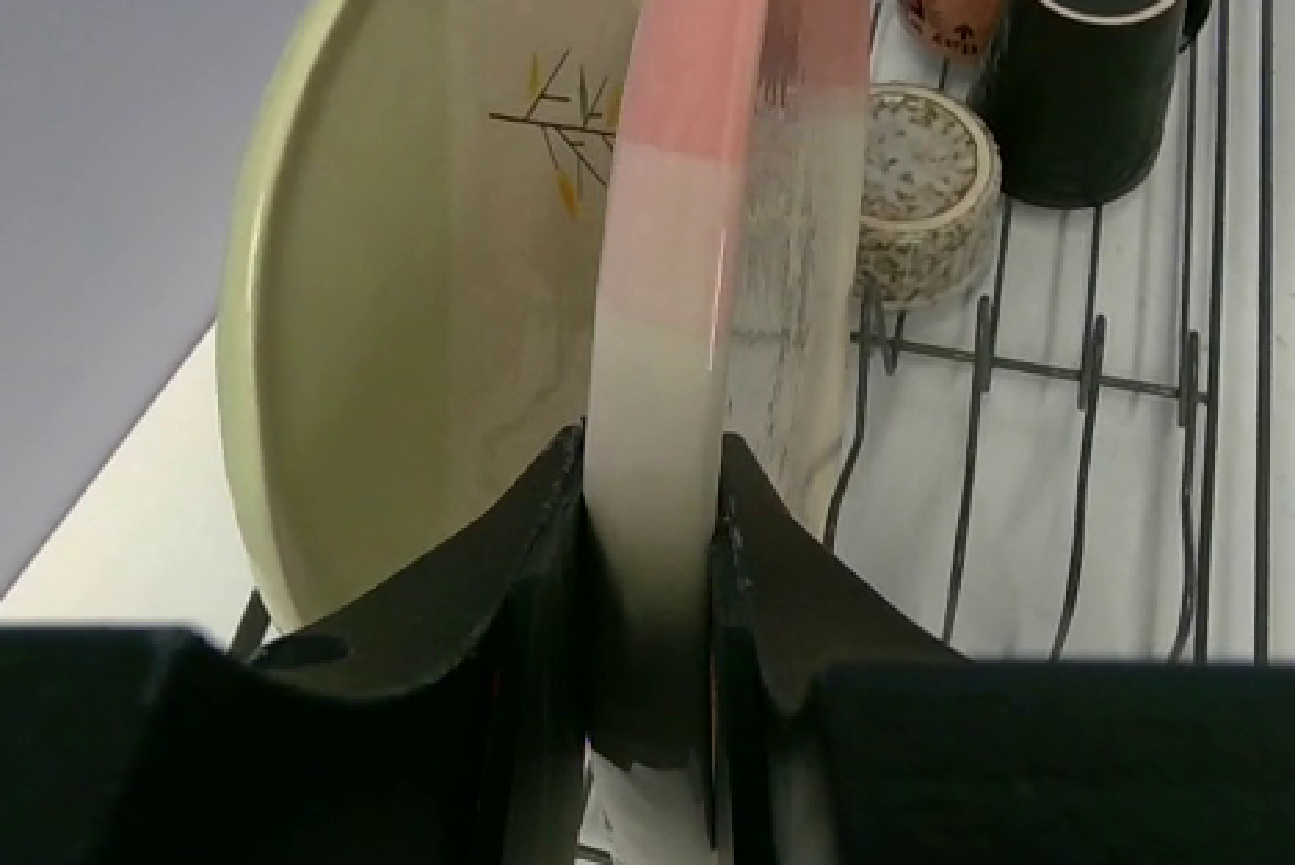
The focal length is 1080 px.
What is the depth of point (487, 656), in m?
0.07
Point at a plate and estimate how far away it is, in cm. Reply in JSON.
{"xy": [415, 241], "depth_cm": 21.6}
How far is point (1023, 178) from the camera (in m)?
0.38
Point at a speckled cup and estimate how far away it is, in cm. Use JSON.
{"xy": [931, 186], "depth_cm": 34.1}
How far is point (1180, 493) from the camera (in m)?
0.35
